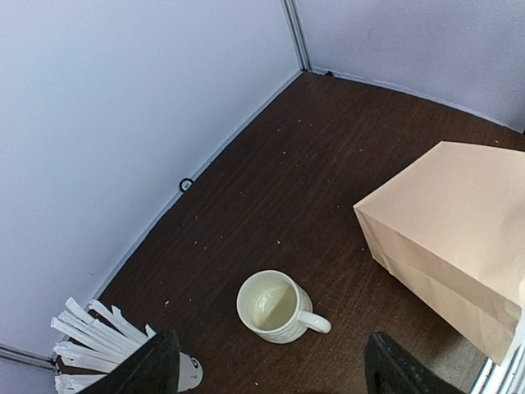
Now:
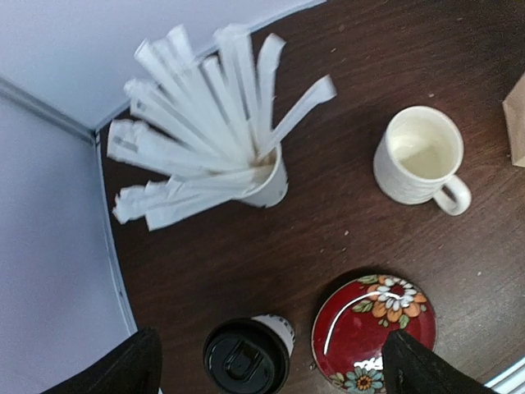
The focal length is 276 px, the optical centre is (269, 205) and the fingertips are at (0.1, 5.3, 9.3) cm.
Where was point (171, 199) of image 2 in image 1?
out of view
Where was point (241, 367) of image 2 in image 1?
out of view
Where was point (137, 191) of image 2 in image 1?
out of view
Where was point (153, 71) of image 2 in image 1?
[65, 331]
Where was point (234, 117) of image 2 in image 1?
[135, 344]
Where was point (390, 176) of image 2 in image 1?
[260, 334]
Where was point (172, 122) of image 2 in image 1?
[95, 361]
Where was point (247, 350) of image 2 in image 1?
out of view
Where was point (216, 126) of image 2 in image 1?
[128, 353]
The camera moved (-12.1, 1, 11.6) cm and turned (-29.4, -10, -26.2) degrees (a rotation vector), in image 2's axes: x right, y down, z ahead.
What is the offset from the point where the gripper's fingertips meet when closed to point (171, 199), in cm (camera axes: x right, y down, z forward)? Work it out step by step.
Match in image 1: out of view, so can't triangulate
Depth ~ 19.3 cm
Right of the camera ~ -7.1 cm
Down from the camera ~ -0.4 cm
Offset = (right, down, depth) - fingertips = (-7.1, -0.4, 19.3) - (0.1, 5.3, 9.3) = (-7.2, -5.7, 10.0) cm
Between the fingers? no
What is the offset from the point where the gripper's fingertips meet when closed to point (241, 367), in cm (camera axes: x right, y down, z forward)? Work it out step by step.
Match in image 1: out of view, so can't triangulate
Depth ~ 22.5 cm
Right of the camera ~ -2.6 cm
Down from the camera ~ 15.0 cm
Offset = (right, down, depth) - fingertips = (-2.6, 15.0, 22.5) - (0.1, 5.3, 9.3) = (-2.7, 9.7, 13.2) cm
Between the fingers? no
